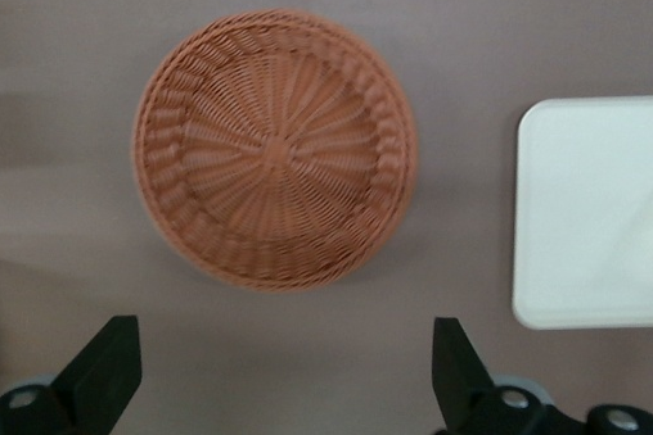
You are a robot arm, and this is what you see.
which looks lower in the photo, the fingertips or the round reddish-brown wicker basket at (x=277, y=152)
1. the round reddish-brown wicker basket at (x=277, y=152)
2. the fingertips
2
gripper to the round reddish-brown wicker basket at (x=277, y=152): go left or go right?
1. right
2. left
2
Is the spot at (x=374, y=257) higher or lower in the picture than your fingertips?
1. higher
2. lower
1
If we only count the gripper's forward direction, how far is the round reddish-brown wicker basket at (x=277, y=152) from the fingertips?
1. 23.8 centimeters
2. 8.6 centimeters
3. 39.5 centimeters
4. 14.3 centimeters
3
